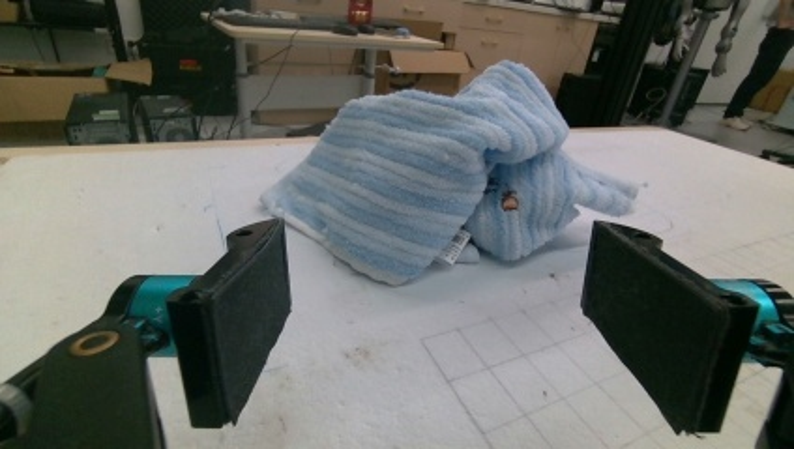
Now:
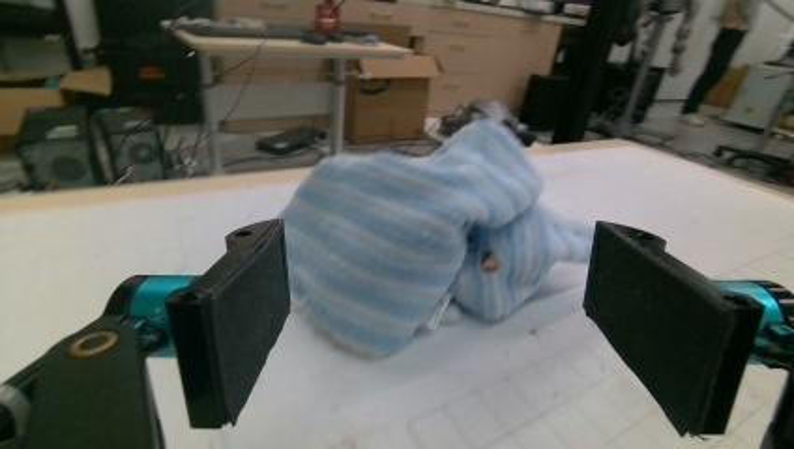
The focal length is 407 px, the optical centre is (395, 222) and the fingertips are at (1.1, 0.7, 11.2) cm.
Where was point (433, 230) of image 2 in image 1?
[454, 153]
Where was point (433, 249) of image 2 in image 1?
[453, 174]
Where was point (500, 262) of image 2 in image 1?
[521, 202]
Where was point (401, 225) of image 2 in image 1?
[422, 151]
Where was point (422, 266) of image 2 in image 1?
[441, 193]
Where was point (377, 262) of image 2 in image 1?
[397, 189]
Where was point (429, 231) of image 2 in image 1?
[450, 154]
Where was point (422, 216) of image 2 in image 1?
[443, 141]
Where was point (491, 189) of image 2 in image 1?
[513, 121]
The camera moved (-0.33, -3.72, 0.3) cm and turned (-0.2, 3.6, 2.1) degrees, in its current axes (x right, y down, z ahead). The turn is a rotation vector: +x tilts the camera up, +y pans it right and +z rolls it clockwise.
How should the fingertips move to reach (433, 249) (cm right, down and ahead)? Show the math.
In image 1: (453, 174)
Lens distortion: small
With the camera's turn undone = (453, 174) rotated by (0.2, -3.6, -2.1) degrees = (425, 171)
Shift in y = 171 − 249 = -78 px
Pixels from centre = 171 − 222 = -51 px
Depth = (focal length × move down − pixels from centre × move ahead) ÷ shift = (407 × (-3.72) − (-51) × 0.3) ÷ (-78) = (-1514.04 − (-15.3)) ÷ (-78) = -1498.74 ÷ (-78) = 19.2 cm
Right of the camera = (x − centre x) × depth ÷ focal length = (433 − 395) × 19.2 ÷ 407 = 1.8 cm
Down from the camera = (y − centre y) × depth ÷ focal length = (249 − 222) × 19.2 ÷ 407 = 1.3 cm
Offset = (right, down, depth) − fingertips = (1.8, 1.3, 19.2) − (1.1, 0.7, 11.2) = (0.7, 0.6, 8.0) cm
Between the fingers? no
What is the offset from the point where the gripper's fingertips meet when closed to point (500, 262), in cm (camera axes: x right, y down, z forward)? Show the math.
In image 1: (521, 202)
Lens distortion: small
With the camera's turn undone = (521, 202) rotated by (0.2, -3.6, -2.1) degrees = (493, 197)
Shift in y = 197 − 262 = -65 px
Pixels from centre = 197 − 222 = -25 px
Depth = (focal length × move down − pixels from centre × move ahead) ÷ shift = (407 × (-3.72) − (-25) × 0.3) ÷ (-65) = (-1514.04 − (-7.5)) ÷ (-65) = -1506.54 ÷ (-65) = 23.2 cm
Right of the camera = (x − centre x) × depth ÷ focal length = (500 − 395) × 23.2 ÷ 407 = 6.0 cm
Down from the camera = (y − centre y) × depth ÷ focal length = (262 − 222) × 23.2 ÷ 407 = 2.3 cm
Offset = (right, down, depth) − fingertips = (6.0, 2.3, 23.2) − (1.1, 0.7, 11.2) = (4.9, 1.6, 12.0) cm
Between the fingers? no
